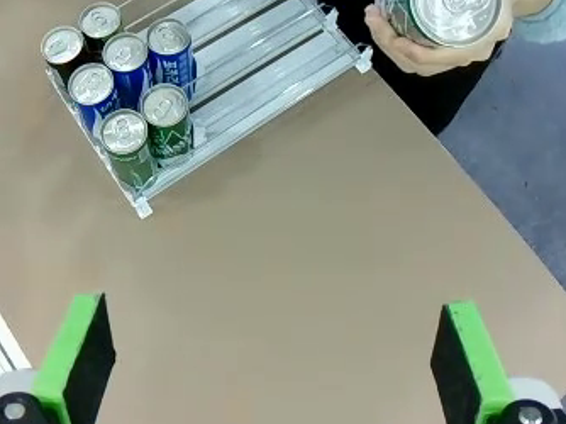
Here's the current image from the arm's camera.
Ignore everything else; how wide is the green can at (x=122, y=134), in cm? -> It's about 4.7 centimetres across.
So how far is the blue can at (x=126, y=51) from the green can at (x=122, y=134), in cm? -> Straight line: 10.2 centimetres.
